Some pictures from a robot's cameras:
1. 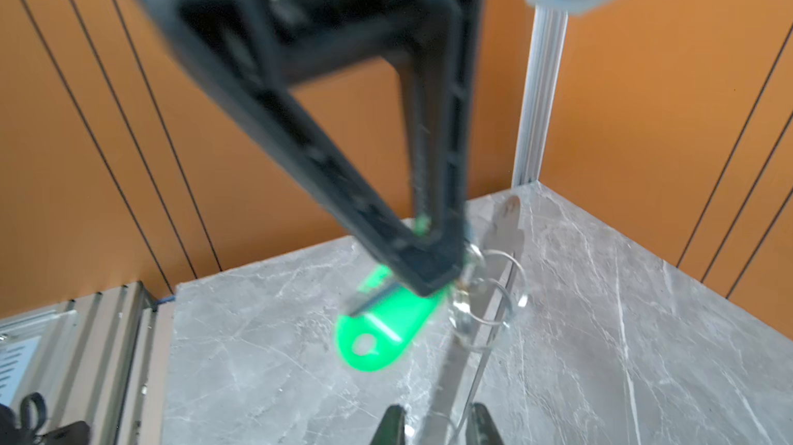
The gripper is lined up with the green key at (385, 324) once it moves 1.2 cm left and 2.1 cm up.
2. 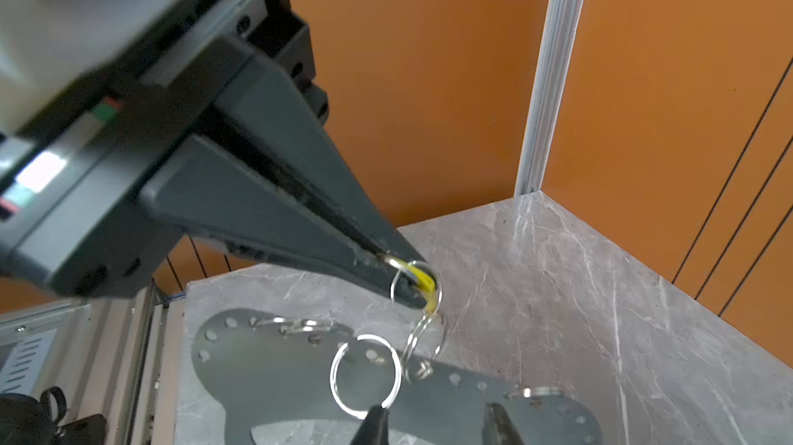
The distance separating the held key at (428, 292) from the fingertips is 3.5 cm.
